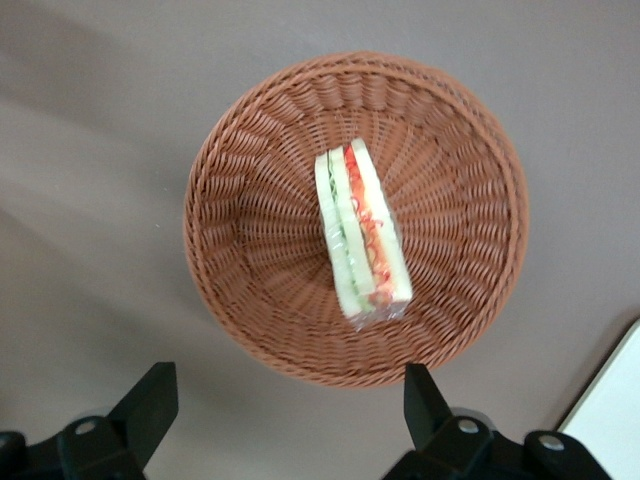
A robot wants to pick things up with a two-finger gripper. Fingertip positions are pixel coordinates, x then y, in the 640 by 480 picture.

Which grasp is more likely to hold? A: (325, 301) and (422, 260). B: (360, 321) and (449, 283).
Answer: A

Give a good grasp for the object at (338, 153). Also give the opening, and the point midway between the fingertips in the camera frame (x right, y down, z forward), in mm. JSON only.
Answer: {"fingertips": [[323, 273], [413, 250]], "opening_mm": 68, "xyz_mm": [33, 12, 287]}

